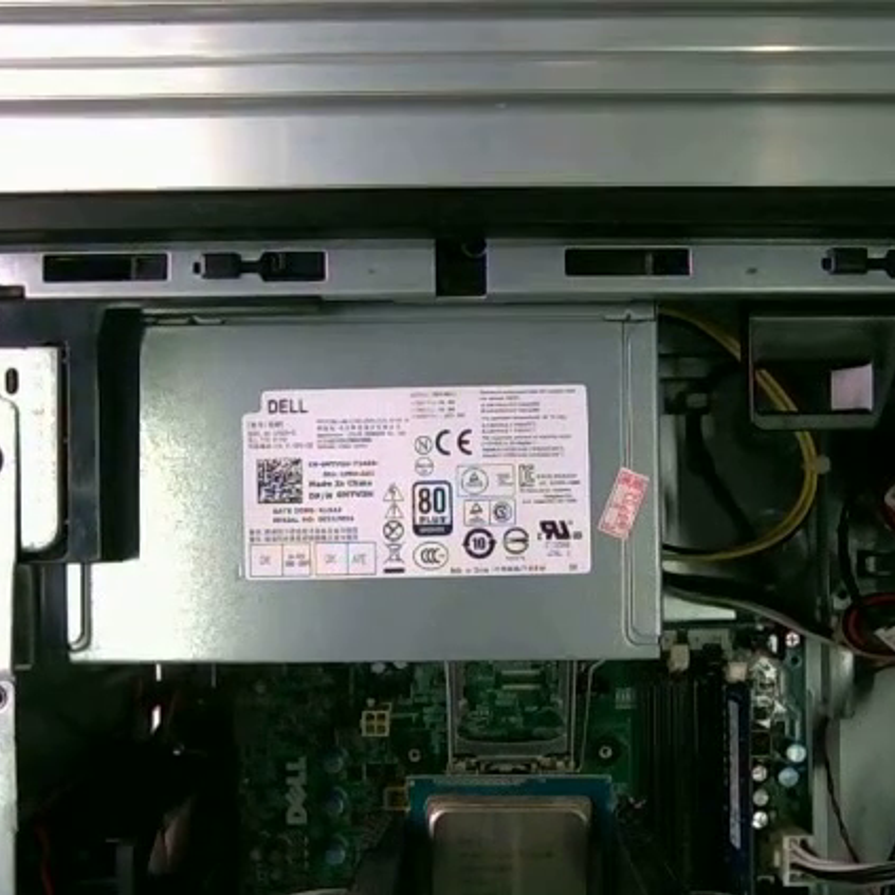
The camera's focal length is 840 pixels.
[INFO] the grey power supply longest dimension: 4.6 inches
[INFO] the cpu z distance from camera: 5.7 inches
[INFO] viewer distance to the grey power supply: 7.4 inches
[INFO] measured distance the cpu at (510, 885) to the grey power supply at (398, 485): 3.4 inches
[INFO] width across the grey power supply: 3.1 inches
